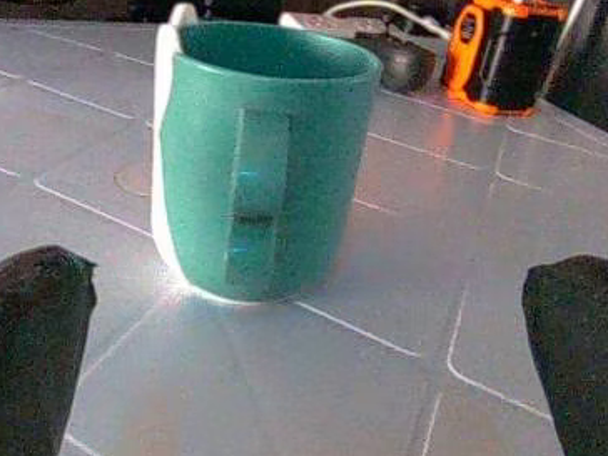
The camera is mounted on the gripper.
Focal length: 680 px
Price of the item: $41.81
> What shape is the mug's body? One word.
cylindrical
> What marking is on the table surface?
pale lines
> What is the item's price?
$41.81
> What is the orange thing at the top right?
an orange and black device
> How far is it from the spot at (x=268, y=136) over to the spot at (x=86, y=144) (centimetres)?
approx. 20.1 centimetres
